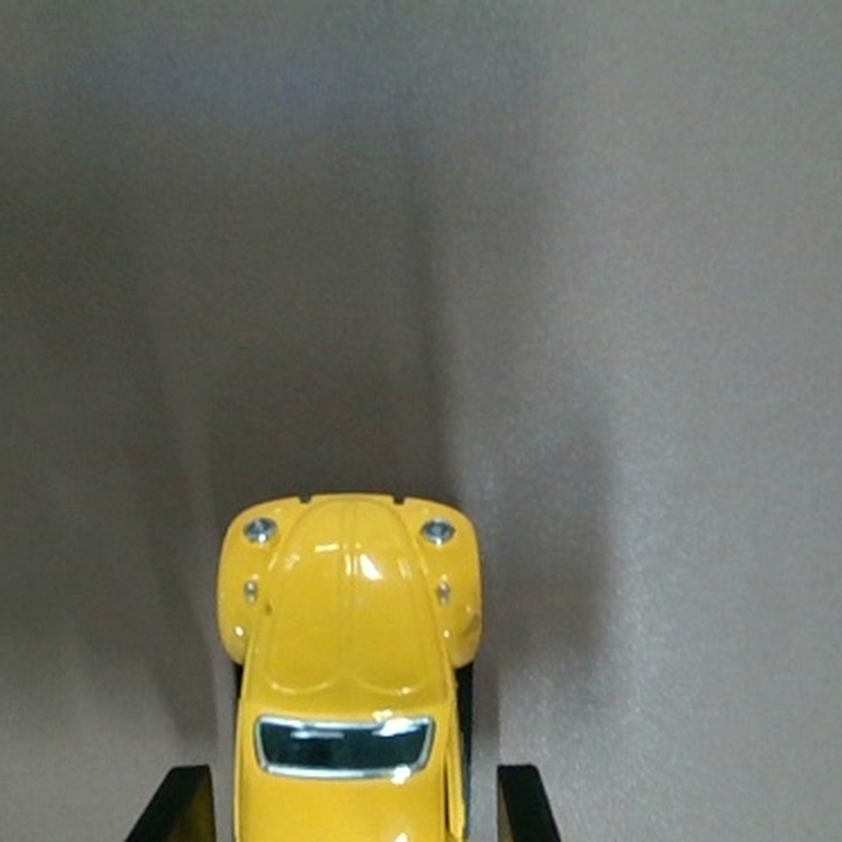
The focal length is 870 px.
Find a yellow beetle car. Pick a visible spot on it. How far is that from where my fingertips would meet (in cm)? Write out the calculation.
Where the fingertips would meet: at (355, 802), depth ~ 16.4 cm
Yellow beetle car: at (350, 593), depth ~ 13.2 cm
Forward = object depth - fingertip depth = 13.2 - 16.4 = -3.2 cm
Right of the fingertips ~ 0.1 cm
Down from the fingertips ~ -4.3 cm
Total distance = sqrt(forward**2 + right**2 + down**2) = sqrt((-3.2)**2 + 0.1**2 + (-4.3)**2) = 5.4 cm
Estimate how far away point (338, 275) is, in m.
0.165
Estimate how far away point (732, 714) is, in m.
0.179
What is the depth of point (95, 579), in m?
0.174
